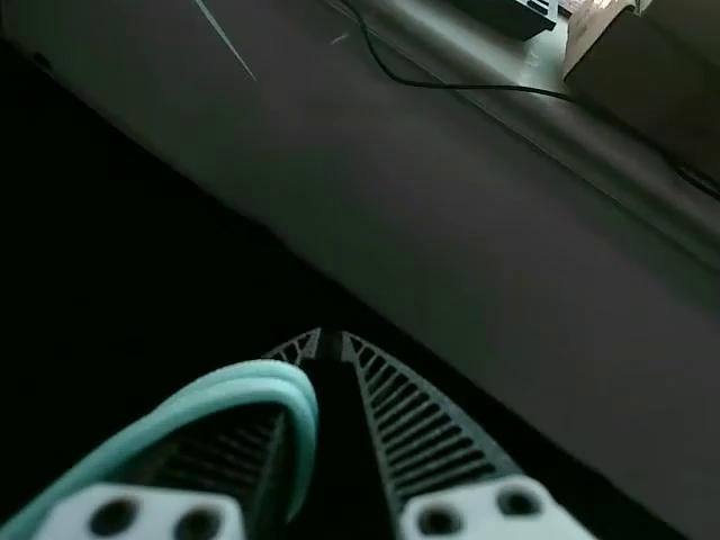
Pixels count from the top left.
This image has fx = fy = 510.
Query: Compute the depth of the surface at 189,450 in camera coordinates. I need it in inches.
Result: Around 3.6 inches.
Query: Please report the distance between the lens and the surface at 464,464. I need it in inches.
Result: It's roughly 3.6 inches from the lens.
Query: For this image, determine the depth of the surface at 433,484. I need it in inches.
Result: It's about 3.4 inches away.
Query: Depth reading at the surface at 260,447? I need it in inches.
Result: 3.7 inches from the camera.
